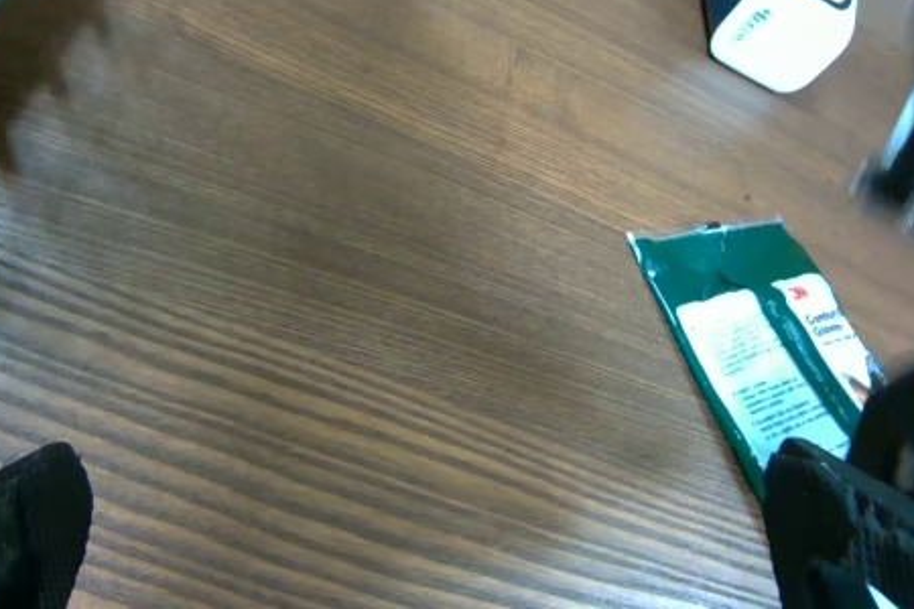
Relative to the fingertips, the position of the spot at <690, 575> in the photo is lower.
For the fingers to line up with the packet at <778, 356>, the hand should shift 7 inches right.
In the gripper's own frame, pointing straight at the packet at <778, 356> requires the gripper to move down.
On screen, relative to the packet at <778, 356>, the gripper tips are lower.
